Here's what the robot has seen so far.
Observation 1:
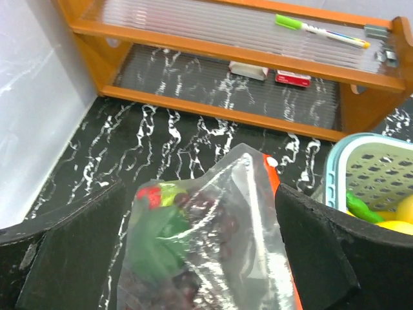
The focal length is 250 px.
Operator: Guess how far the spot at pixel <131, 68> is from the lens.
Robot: 54.0cm
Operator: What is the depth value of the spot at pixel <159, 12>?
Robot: 39.4cm
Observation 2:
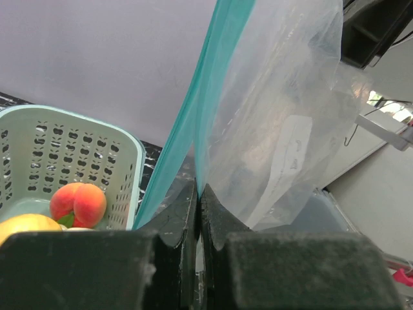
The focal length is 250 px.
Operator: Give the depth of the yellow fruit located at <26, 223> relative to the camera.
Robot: 30.6cm
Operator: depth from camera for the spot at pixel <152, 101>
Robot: 74.2cm
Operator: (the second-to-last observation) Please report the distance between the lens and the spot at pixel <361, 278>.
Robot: 6.8cm
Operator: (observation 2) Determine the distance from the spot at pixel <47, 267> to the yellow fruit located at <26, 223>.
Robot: 34.4cm
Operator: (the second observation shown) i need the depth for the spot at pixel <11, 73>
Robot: 69.1cm
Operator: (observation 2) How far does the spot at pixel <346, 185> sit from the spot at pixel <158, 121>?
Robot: 242.3cm
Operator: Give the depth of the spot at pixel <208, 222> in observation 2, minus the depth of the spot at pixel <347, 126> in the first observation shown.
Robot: -38.0cm
